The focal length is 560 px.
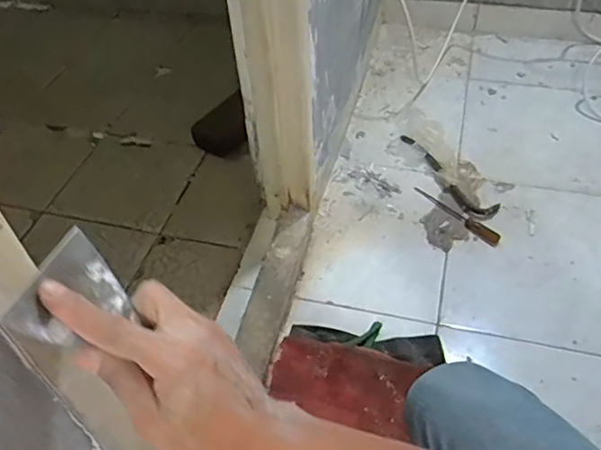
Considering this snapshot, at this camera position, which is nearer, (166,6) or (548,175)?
(548,175)

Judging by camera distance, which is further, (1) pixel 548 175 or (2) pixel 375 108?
(2) pixel 375 108

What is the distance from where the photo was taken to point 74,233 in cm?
35.4

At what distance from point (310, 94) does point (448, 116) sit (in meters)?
0.522

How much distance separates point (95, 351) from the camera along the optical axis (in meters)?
0.333

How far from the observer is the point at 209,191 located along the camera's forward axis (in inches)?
50.48

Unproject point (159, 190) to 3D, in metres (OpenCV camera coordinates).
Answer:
(-0.354, -0.087, 1.401)

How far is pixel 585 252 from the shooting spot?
107.7 cm

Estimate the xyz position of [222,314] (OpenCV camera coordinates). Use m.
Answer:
(-0.153, 0.175, 1.084)

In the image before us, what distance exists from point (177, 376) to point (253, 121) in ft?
2.610

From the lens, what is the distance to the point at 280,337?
3.345 ft

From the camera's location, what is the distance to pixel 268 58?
91.0cm

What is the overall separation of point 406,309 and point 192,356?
0.765 metres

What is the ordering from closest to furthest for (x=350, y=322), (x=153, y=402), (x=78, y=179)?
(x=153, y=402), (x=350, y=322), (x=78, y=179)

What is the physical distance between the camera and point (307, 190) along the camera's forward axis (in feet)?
3.616

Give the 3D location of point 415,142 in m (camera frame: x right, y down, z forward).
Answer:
(0.269, -0.192, 1.300)

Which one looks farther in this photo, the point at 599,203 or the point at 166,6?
the point at 166,6

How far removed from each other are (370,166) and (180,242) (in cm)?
46.9

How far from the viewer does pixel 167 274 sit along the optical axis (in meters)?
1.172

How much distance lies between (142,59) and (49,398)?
5.021 ft

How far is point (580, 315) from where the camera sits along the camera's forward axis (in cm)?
98.9

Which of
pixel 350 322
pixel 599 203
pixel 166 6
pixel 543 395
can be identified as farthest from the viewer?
pixel 166 6

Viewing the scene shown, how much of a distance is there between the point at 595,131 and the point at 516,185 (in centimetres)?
28.1
